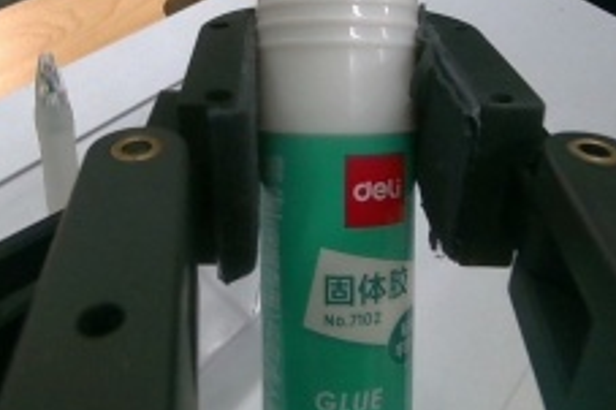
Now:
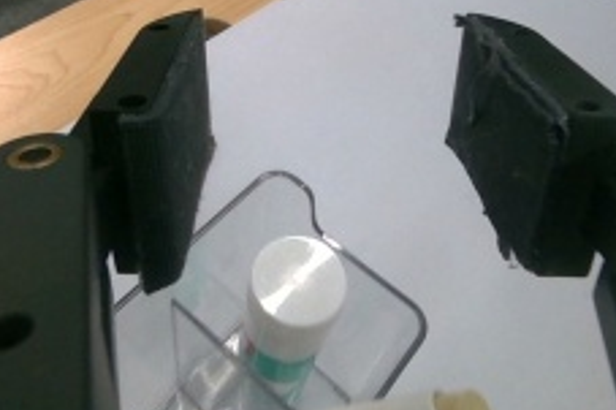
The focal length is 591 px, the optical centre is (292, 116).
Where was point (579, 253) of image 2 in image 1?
on the gripper
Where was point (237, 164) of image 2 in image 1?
hidden
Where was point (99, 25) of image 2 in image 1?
out of view
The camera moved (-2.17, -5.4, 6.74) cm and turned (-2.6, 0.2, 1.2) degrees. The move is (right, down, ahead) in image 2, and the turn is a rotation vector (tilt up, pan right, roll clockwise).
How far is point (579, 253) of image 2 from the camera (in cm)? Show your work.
Same point in image 1: it moves with the camera, so can't triangulate
Estimated depth ~ 9.1 cm
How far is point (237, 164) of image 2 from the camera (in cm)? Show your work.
Same point in image 1: hidden, so can't triangulate
Estimated depth ~ 29.5 cm
